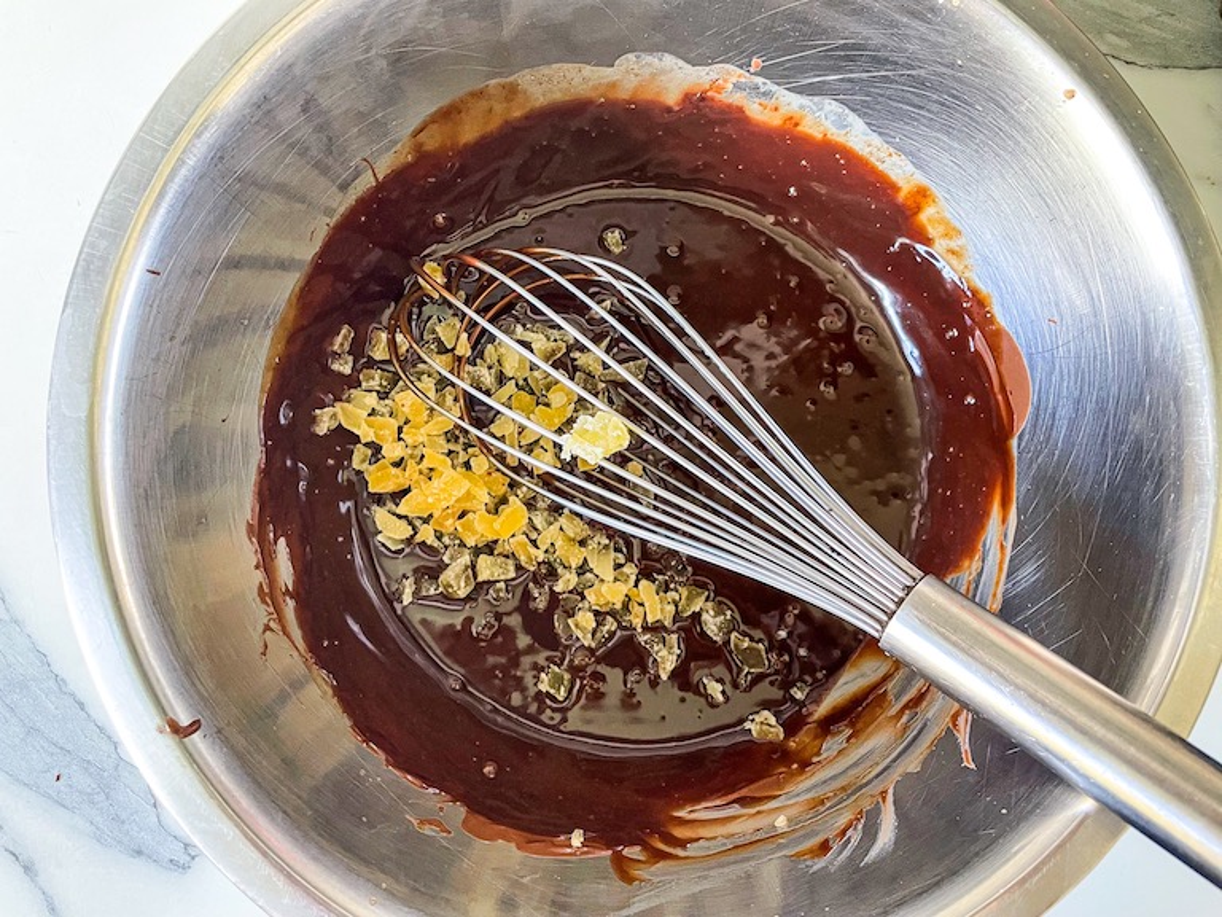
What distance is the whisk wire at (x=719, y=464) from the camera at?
0.357m
